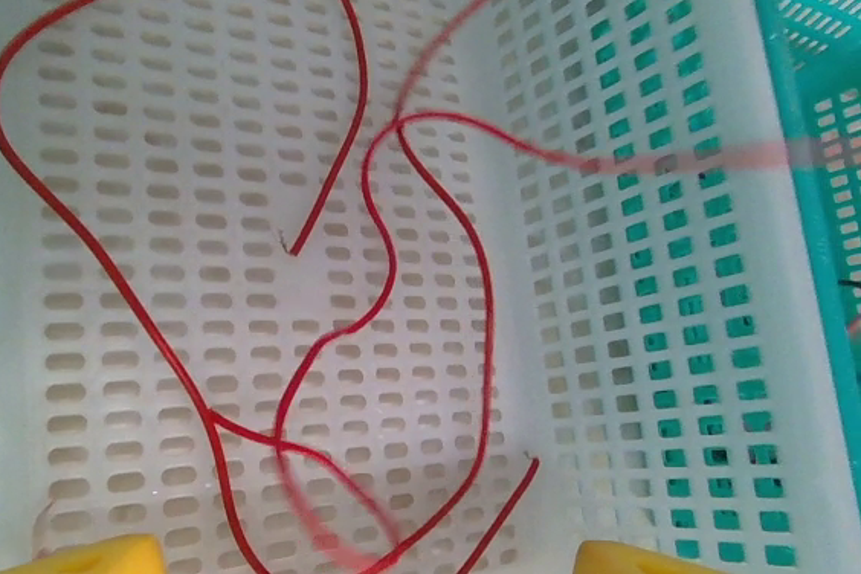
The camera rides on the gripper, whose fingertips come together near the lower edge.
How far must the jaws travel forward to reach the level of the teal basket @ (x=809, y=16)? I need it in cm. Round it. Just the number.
34

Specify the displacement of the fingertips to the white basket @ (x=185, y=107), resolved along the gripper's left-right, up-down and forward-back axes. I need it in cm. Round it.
left: 7, then up: 6, then forward: 16

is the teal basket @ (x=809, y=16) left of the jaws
nope

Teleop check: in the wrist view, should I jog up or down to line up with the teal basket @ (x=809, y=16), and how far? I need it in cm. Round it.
up: 9

